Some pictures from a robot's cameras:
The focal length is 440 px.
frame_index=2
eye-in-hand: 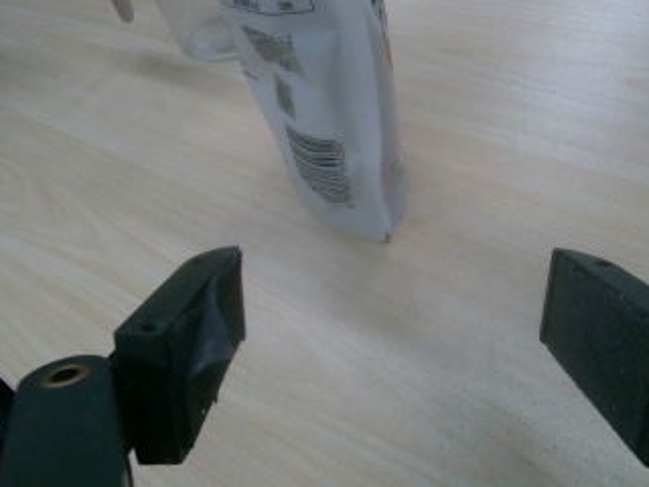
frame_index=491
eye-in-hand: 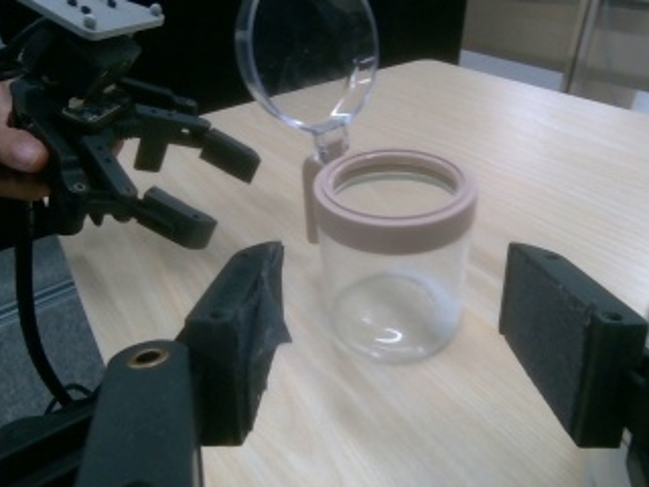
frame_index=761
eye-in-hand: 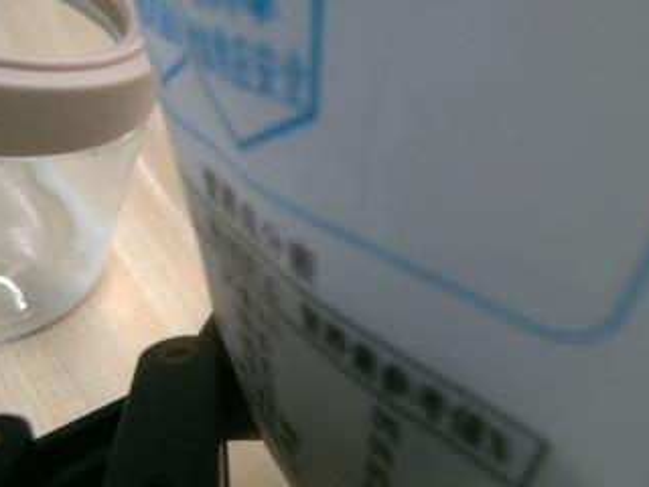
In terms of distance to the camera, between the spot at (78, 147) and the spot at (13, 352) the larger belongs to the spot at (13, 352).
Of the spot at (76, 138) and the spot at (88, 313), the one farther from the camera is the spot at (88, 313).
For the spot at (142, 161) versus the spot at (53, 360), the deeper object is the spot at (142, 161).
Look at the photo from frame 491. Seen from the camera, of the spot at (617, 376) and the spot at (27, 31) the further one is the spot at (27, 31).
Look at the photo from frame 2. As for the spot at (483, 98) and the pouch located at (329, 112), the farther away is the spot at (483, 98).
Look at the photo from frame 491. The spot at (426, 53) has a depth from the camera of 129 centimetres.
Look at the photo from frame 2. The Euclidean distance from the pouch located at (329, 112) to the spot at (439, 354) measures 9 centimetres.
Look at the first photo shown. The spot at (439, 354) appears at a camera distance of 14 centimetres.
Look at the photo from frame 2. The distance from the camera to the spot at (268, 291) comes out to 17 centimetres.
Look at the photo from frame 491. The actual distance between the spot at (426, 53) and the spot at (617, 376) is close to 138 centimetres.
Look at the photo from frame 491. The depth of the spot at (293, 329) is 26 centimetres.
